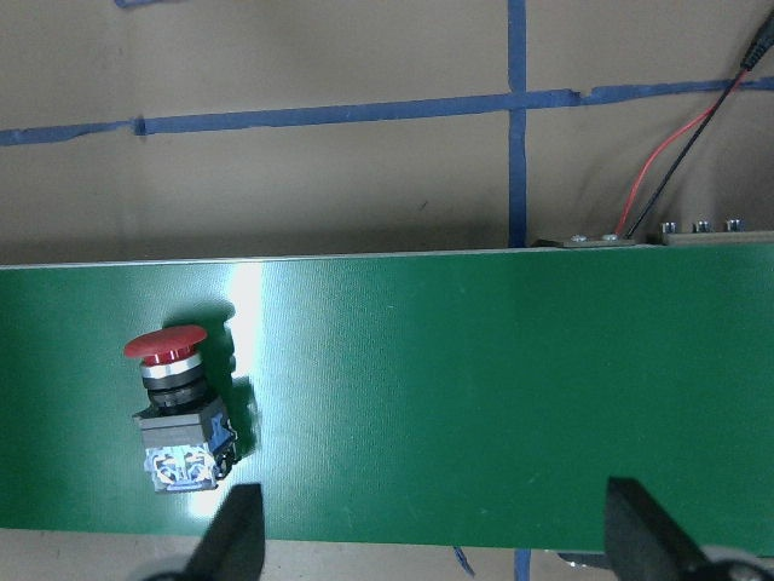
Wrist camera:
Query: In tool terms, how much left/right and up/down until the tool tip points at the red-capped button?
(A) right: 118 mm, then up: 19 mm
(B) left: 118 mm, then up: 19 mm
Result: B
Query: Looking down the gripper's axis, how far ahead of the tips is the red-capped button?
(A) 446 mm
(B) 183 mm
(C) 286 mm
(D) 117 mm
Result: D
